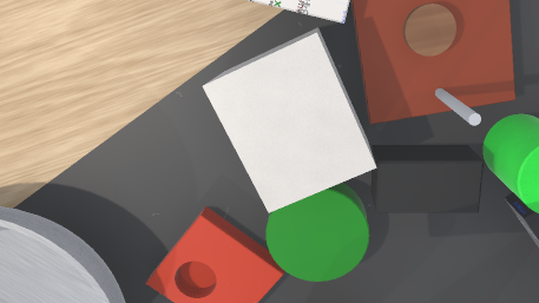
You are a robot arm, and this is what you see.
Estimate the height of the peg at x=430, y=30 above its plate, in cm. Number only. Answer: 0.8
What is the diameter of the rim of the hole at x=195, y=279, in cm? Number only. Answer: 2.6
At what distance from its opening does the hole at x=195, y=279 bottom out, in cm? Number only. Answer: 1.2
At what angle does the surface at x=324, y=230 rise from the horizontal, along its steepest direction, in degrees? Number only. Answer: 0
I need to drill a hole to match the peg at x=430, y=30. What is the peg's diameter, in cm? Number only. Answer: 2.6
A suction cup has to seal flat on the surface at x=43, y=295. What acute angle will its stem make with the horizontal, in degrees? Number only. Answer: 90
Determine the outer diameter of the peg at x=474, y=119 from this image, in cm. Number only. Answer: 0.5
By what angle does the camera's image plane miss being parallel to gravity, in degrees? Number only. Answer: 72
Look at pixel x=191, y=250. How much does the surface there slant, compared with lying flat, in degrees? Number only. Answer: 0
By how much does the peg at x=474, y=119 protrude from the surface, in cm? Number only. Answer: 6.5
